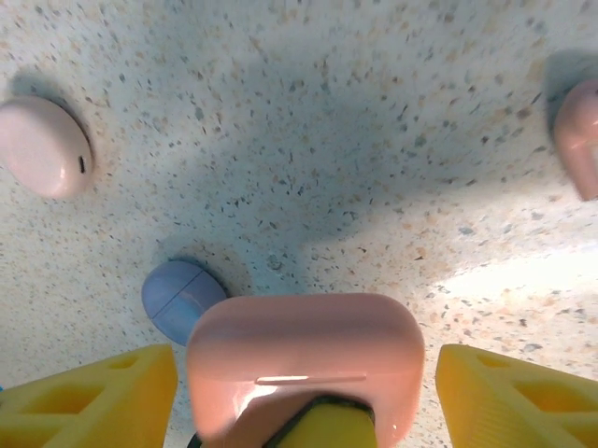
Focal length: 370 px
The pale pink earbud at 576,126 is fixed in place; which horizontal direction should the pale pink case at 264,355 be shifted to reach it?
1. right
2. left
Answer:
1
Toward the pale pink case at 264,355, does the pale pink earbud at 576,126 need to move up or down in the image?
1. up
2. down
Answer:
2
